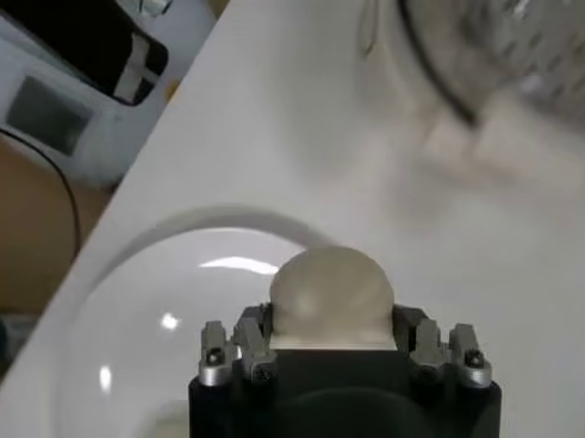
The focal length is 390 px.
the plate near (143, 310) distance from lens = 39.5 cm
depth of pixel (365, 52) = 45.0 cm
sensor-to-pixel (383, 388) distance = 14.2 cm
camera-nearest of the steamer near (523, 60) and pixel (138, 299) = The steamer near (523, 60)
